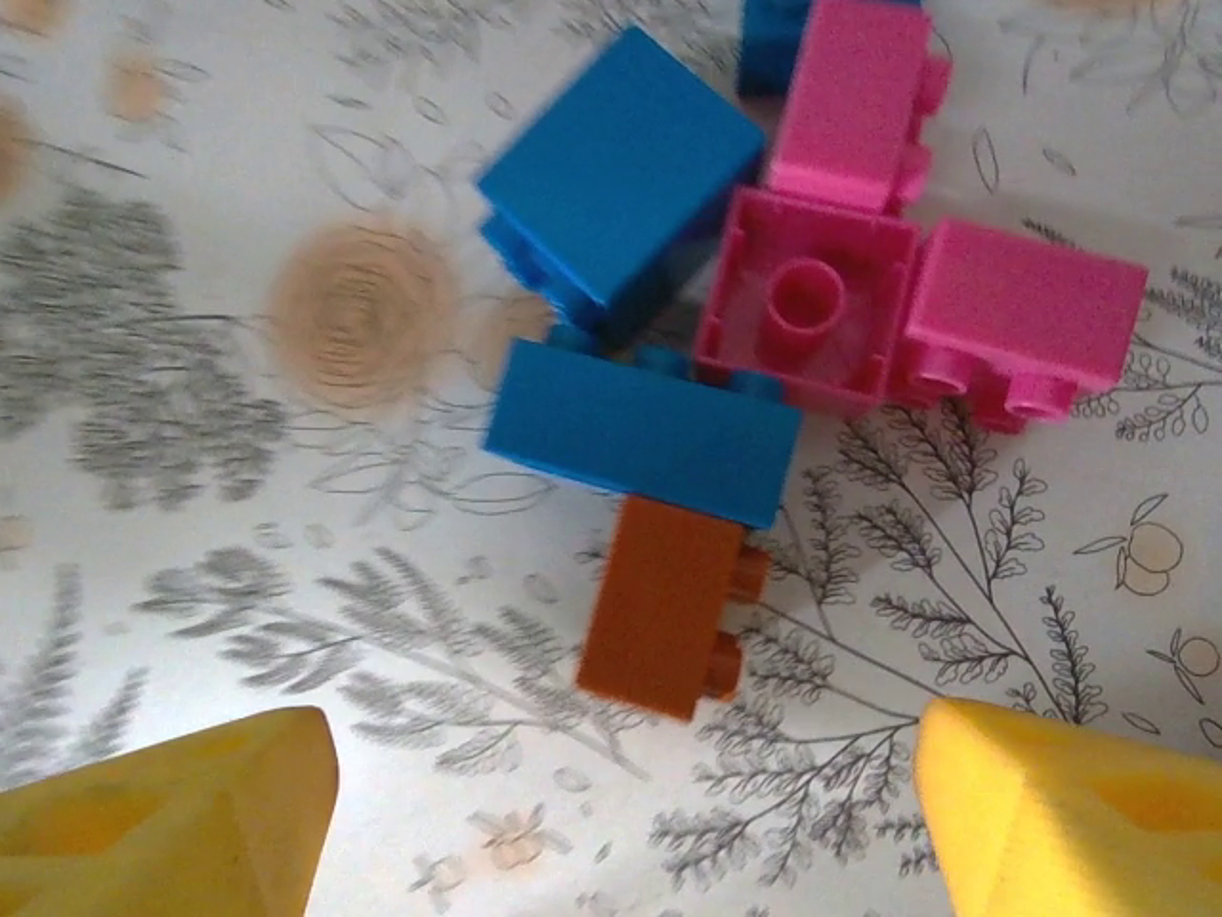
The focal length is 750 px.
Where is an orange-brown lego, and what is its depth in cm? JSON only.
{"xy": [665, 602], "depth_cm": 11.4}
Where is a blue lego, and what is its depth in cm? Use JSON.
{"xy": [640, 430], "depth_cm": 11.7}
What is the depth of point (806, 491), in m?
0.144
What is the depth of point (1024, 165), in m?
0.145
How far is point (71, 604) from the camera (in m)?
0.158
